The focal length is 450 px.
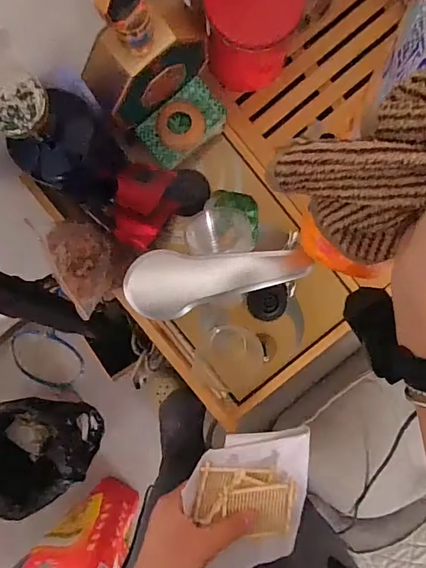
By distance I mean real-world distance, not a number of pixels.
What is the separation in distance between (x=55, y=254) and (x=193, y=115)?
22.2 cm

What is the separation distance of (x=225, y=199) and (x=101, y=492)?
0.978 m

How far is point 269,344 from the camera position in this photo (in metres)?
0.574

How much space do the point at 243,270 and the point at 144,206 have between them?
6.64 inches

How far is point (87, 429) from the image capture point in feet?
3.632

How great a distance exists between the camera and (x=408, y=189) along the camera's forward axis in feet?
0.779

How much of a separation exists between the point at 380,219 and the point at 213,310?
321 millimetres

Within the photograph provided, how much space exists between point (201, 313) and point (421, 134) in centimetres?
36.6

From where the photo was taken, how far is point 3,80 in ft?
1.117

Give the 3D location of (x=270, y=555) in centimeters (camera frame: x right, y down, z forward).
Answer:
(5.6, 26.2, 43.2)

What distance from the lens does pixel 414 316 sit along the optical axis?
0.858 ft

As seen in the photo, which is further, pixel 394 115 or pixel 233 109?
pixel 233 109

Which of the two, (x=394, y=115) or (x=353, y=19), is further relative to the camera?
(x=353, y=19)

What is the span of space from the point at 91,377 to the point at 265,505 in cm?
88.1

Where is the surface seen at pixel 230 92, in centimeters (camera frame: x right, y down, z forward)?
(2.1, -23.5, 56.5)

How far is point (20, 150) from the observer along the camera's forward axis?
0.433m

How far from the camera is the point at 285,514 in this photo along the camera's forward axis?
38.9 centimetres

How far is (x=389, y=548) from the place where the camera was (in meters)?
0.818

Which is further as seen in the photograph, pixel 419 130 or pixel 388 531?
pixel 388 531

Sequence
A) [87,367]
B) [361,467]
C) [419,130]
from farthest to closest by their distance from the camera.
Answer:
[87,367] > [361,467] > [419,130]

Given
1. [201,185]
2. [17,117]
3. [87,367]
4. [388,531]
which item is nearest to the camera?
[17,117]

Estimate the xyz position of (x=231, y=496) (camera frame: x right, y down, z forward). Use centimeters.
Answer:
(1.5, 17.6, 37.1)

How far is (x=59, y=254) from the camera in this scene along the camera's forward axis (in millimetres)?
471
